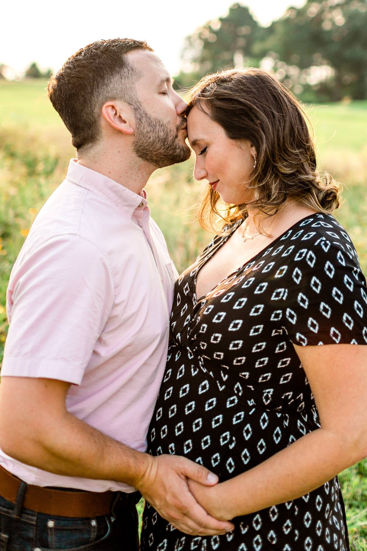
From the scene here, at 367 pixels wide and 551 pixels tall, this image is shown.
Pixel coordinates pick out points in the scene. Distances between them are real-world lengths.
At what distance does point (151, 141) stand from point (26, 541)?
1.64m

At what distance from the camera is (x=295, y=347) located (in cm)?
155

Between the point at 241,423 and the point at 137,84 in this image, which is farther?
the point at 137,84

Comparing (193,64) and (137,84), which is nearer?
(137,84)

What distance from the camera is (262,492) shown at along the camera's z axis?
5.20ft

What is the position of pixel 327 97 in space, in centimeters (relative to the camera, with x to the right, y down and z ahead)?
(1587, -1961, 5241)

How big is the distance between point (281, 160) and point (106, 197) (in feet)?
2.47

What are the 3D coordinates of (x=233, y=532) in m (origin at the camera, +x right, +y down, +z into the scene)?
(0.18, 0.91, 1.68)

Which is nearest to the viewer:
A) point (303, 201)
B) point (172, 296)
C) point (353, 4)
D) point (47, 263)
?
point (47, 263)

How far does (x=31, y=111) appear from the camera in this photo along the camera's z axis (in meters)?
20.9

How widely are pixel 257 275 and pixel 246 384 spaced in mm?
396

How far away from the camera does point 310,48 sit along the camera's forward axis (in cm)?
5578

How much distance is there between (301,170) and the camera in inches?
79.9

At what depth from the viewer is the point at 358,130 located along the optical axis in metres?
23.8

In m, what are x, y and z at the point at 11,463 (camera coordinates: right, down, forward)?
(-0.63, 0.69, 1.73)

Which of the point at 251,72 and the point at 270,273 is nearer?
the point at 270,273

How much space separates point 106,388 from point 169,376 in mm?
293

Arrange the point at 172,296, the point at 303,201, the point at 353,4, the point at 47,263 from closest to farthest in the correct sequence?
the point at 47,263
the point at 303,201
the point at 172,296
the point at 353,4

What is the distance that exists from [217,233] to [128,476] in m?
1.35

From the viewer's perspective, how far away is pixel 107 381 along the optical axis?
1.73 meters

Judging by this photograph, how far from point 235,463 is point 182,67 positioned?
65536 mm

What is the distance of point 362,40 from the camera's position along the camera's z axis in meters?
54.3

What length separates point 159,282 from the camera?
1.97 meters
